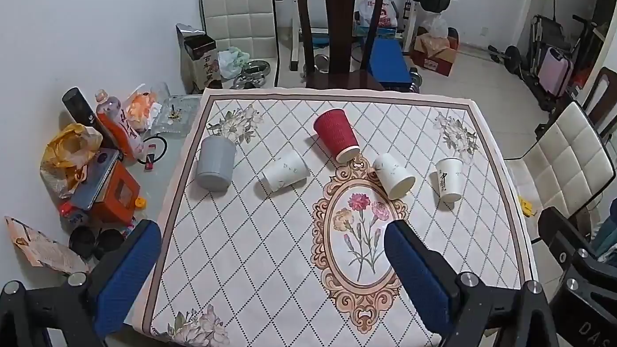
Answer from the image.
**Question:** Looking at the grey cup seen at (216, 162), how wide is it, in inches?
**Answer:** 3.2 in.

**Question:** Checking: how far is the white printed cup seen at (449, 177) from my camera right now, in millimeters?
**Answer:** 510 mm.

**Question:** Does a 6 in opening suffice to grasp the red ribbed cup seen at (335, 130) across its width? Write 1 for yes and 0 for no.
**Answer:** 1

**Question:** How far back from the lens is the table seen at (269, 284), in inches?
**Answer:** 18.2 in.

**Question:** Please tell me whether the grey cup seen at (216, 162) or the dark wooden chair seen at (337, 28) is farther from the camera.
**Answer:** The dark wooden chair.

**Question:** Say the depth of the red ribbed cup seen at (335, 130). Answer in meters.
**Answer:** 0.606 m.

